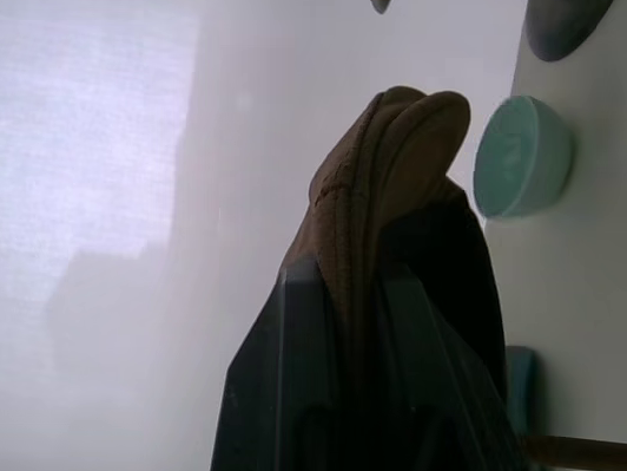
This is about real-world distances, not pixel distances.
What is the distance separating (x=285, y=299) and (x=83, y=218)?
64.0cm

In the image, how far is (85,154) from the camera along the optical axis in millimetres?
610

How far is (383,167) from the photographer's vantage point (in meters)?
0.088

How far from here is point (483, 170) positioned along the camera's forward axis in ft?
1.720

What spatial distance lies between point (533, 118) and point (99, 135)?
0.521 metres

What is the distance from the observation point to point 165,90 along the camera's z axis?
600 mm

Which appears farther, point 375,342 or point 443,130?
point 443,130

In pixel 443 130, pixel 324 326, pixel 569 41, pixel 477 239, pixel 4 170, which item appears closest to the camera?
pixel 324 326

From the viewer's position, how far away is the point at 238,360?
6.8 centimetres

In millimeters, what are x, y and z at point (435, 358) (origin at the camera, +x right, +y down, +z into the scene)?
(17, 17, 66)

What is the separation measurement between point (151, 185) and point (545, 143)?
0.479 m

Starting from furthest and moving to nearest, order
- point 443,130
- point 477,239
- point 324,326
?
point 477,239 > point 443,130 > point 324,326

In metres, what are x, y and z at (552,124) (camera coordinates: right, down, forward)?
(0.220, -0.103, 0.434)

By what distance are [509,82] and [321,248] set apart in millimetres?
616

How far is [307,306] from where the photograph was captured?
0.071m

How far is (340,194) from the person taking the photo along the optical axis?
3.24 inches

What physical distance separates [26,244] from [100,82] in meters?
0.252

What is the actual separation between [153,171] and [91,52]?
0.169m

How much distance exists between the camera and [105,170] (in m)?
0.618

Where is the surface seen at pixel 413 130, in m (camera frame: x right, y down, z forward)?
(0.021, -0.022, 0.097)

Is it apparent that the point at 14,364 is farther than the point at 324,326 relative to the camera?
Yes

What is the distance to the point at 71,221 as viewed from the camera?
628 mm

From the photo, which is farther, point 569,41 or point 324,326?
point 569,41
